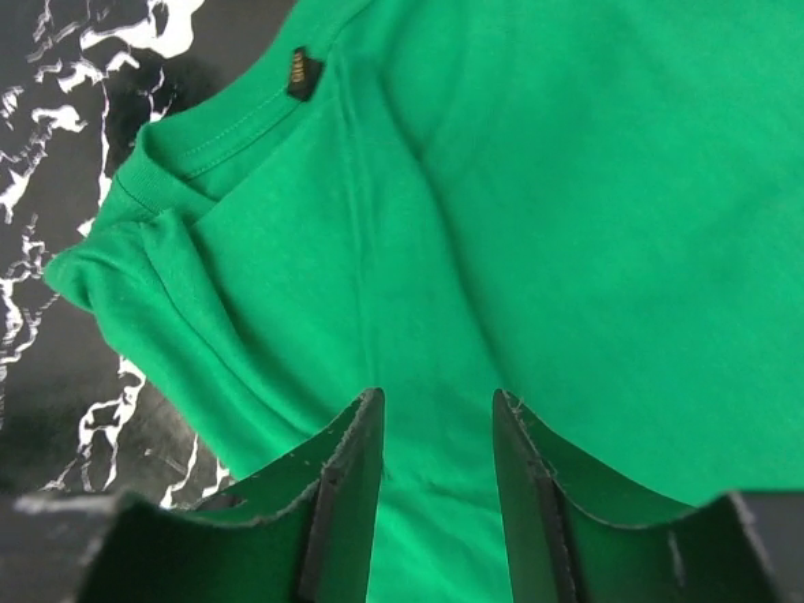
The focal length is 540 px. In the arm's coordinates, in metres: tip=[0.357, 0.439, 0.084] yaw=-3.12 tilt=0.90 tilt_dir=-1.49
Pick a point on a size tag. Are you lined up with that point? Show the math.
Size tag: at (307, 68)
Spot straight below the gripper: (450, 387)
Error right in the picture ≈ -0.054 m
Error up in the picture ≈ 0.125 m
Picture right, in the arm's axes = (cos(yaw), sin(yaw)) = (cos(-3.12), sin(-3.12)) = (-1.000, -0.022)
Picture up, in the arm's axes = (-sin(yaw), cos(yaw)) = (0.022, -1.000)
Move = error right × picture right + error up × picture up = -0.054 × (-1.000, -0.022) + 0.125 × (0.022, -1.000) = (0.057, -0.124) m
Goal = tip + move = (0.357, 0.439) + (0.057, -0.124) = (0.414, 0.315) m
Length of the move = √(0.057² + (-0.124)²) = 0.136 m
Lined up (within 0.02 m)? 0.136 ≥ 0.02, so no
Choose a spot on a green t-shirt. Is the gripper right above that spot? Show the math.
Green t-shirt: at (595, 208)
Spot straight below the gripper: (450, 387)
Error right in the picture ≈ 0.056 m
Error up in the picture ≈ 0.069 m
Picture right, in the arm's axes = (cos(yaw), sin(yaw)) = (cos(-3.12), sin(-3.12)) = (-1.000, -0.022)
Picture up, in the arm's axes = (-sin(yaw), cos(yaw)) = (0.022, -1.000)
Move = error right × picture right + error up × picture up = 0.056 × (-1.000, -0.022) + 0.069 × (0.022, -1.000) = (-0.054, -0.070) m
Goal = tip + move = (0.357, 0.439) + (-0.054, -0.070) = (0.303, 0.369) m
Length of the move = √((-0.054)² + (-0.070)²) = 0.088 m
Lined up (within 0.02 m)? 0.088 ≥ 0.02, so no
